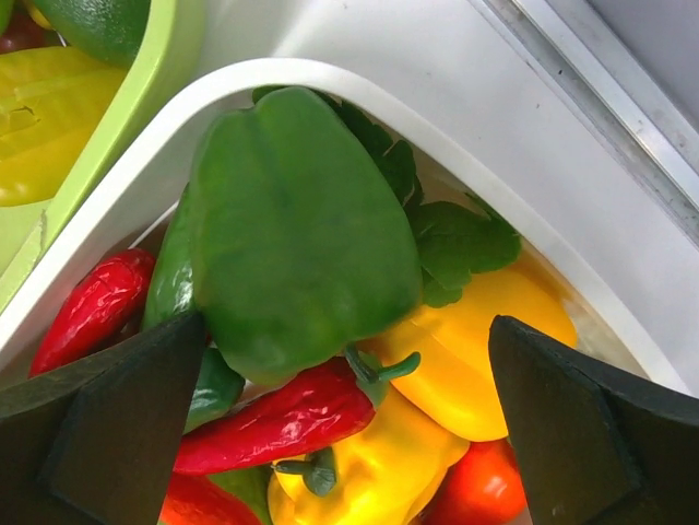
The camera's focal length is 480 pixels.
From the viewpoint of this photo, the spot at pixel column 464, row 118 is 0.219 m away.
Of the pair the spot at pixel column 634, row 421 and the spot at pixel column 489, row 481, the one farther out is the spot at pixel column 489, row 481.
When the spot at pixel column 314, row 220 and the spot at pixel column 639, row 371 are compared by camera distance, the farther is the spot at pixel column 639, row 371.
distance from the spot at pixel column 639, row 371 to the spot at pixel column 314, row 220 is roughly 0.128 m
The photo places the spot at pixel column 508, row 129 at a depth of 0.217 m.
